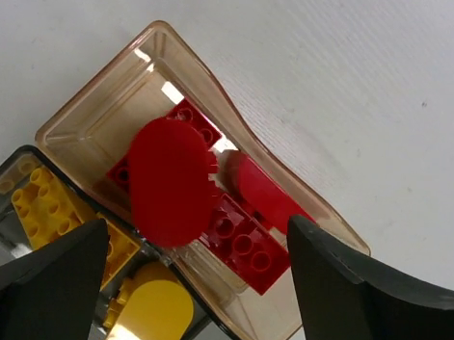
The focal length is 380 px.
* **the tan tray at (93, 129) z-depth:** 23 cm
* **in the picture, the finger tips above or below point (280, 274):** Above
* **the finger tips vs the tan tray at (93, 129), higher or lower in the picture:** Lower
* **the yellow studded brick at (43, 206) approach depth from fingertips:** 4 cm
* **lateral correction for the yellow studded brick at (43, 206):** Left
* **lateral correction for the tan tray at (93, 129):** Left by 7 cm
